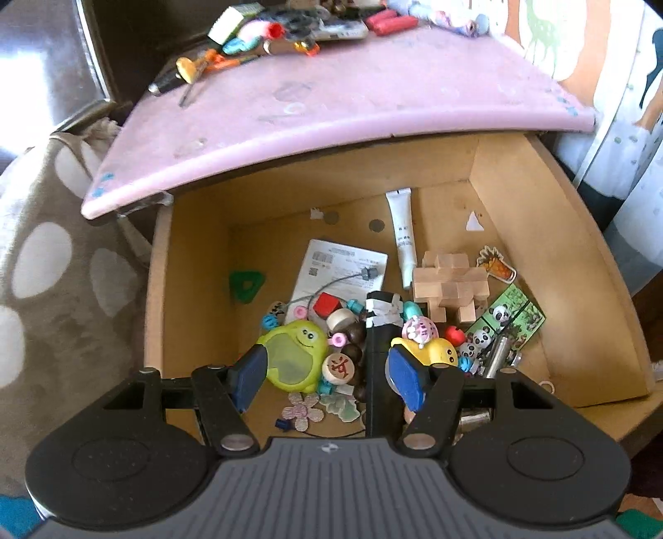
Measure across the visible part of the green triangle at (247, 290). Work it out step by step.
Actual size ~ 4.2 cm
Endpoints: (247, 270), (247, 304)
Size in pixels = 304 - 270 = 34 px
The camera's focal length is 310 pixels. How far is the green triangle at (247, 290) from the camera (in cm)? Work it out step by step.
Depth = focal length * actual size / size in pixels = 310 * 4.2 / 34 = 38.3 cm
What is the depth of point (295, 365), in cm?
25.8
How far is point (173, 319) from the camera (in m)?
0.217
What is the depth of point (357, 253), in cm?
32.5
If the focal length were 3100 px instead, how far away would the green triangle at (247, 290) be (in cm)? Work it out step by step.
Depth = focal length * actual size / size in pixels = 3100 * 4.2 / 34 = 382.9 cm
